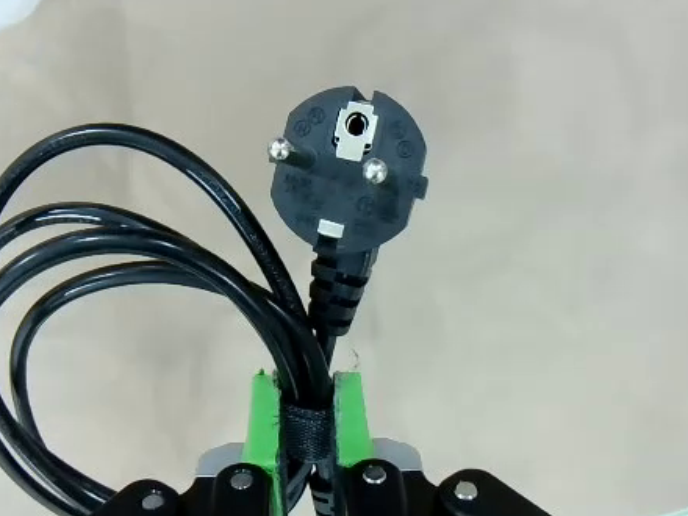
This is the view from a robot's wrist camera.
Measured from the camera, point (543, 297) is 28 cm away.
The distance from the camera to point (562, 419) is 30 cm.
A string stretched from point (444, 135) to point (543, 297) would measure 10 cm.
